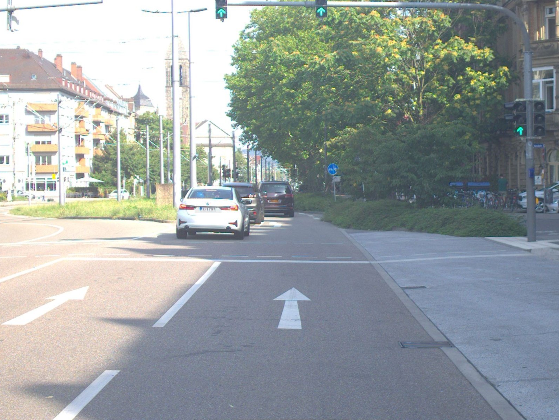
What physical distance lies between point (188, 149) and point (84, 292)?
32606 mm

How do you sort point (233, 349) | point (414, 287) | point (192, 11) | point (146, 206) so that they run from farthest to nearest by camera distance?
point (146, 206)
point (192, 11)
point (414, 287)
point (233, 349)

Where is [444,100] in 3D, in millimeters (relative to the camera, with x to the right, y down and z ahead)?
(10345, -6820, 75039)

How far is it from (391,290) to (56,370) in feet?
26.6

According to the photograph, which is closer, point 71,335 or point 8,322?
point 71,335

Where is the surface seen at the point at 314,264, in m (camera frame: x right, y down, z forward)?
(0.64, 1.00, 22.03)

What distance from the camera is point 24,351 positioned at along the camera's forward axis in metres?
10.8

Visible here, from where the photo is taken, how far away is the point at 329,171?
6821 cm

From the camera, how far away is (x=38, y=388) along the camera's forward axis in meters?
8.94

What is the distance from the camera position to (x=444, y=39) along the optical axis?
69.6 meters

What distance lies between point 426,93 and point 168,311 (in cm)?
5543

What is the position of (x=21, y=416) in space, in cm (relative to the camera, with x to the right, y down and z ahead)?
(-171, 135, 794)

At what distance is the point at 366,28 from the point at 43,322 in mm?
55942

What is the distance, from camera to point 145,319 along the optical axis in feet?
43.8

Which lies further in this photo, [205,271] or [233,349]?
[205,271]

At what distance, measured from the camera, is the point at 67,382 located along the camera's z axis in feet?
30.4

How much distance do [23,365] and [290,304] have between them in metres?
5.48

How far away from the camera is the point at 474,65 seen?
233ft

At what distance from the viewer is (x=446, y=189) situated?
37078mm

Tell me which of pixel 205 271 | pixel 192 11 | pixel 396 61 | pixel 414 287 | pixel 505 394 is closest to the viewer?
pixel 505 394

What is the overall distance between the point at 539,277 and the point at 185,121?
105ft

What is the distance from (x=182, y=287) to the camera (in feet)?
56.4

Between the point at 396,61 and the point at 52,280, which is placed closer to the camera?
the point at 52,280
